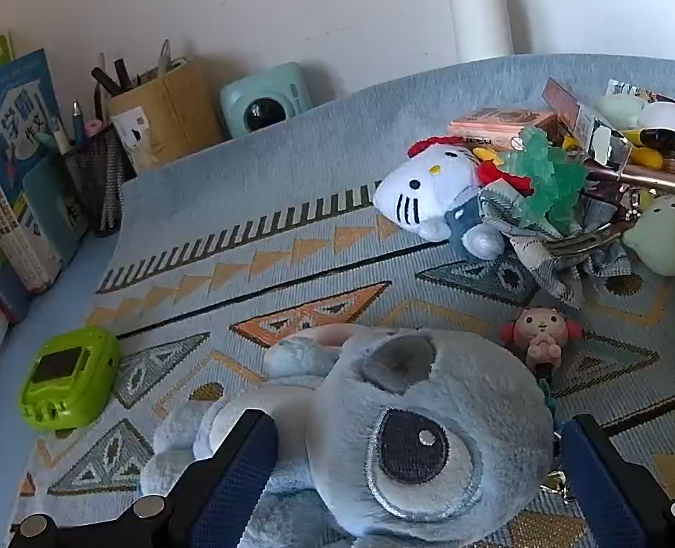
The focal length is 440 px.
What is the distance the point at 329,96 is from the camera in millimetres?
424

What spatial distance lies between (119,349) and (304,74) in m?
0.305

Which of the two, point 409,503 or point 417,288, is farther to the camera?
point 417,288

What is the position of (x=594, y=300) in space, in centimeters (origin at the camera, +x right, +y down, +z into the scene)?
(11.4, 1.1, 17.5)

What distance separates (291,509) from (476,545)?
60mm

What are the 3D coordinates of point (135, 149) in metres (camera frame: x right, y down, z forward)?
(-0.186, -0.113, 0.364)

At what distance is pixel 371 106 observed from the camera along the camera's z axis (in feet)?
1.151

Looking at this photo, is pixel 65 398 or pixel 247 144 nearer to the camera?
pixel 65 398

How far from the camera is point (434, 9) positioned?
369mm

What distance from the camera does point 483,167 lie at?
0.707 ft

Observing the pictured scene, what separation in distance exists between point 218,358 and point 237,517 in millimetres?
143

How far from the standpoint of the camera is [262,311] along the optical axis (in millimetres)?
242

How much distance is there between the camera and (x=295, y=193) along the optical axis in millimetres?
338

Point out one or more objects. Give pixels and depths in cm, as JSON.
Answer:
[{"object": "blue plush toy", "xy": [392, 456], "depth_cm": 9.9}, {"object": "green gadget", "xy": [68, 377], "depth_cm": 21.7}, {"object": "Hello Kitty plush", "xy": [428, 193], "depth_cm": 22.2}]

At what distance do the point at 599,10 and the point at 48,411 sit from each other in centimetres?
58.2

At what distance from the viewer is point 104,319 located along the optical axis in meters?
0.290

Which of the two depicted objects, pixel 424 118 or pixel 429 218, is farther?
pixel 424 118

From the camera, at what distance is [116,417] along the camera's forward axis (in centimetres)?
21.0
